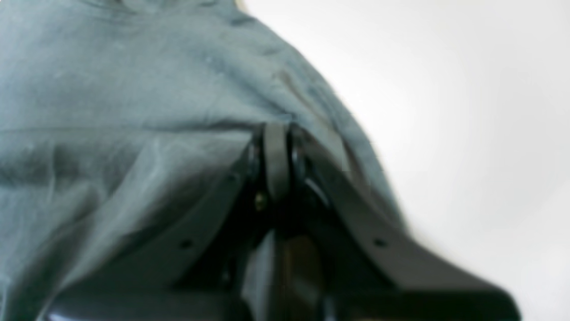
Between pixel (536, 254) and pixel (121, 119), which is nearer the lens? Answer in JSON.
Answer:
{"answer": "pixel (536, 254)"}
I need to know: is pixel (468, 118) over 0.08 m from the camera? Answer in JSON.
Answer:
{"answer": true}
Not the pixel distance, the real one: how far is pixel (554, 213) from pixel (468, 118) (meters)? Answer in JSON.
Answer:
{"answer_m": 0.047}
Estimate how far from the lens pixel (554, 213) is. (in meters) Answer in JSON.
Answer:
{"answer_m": 0.092}
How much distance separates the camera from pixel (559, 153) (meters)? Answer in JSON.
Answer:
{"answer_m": 0.096}
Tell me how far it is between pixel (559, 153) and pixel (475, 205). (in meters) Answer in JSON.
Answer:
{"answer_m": 0.040}
